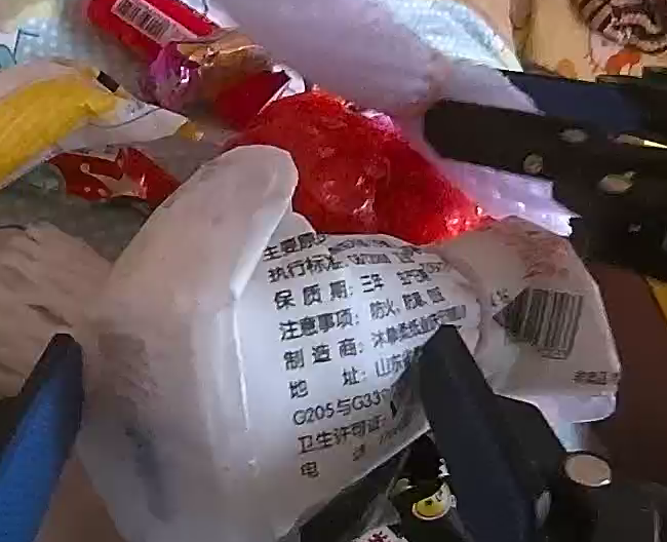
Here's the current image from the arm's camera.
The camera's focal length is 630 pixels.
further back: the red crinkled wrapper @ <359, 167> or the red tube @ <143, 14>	the red tube
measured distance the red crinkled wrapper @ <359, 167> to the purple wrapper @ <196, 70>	3.1 in
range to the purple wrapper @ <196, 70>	8.8 in
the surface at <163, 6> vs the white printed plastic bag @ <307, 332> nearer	the white printed plastic bag @ <307, 332>
